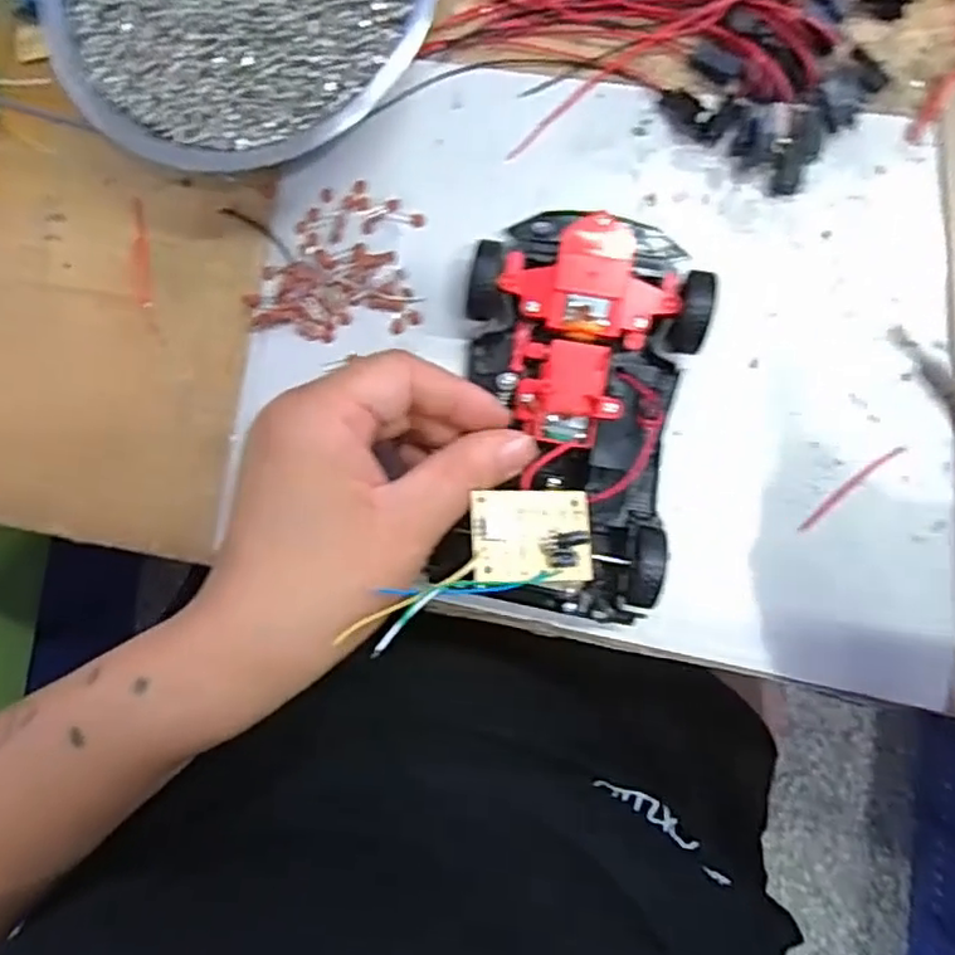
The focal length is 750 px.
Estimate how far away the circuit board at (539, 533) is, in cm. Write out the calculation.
Opposite edges: (470, 538), (590, 538)
Physical size ≈ 3.9 cm
Size in the image = 590 - 470 = 120 px
Distance = focal length × physical size / size in the image = 750 × 3.9 / 120 = 24.4 cm
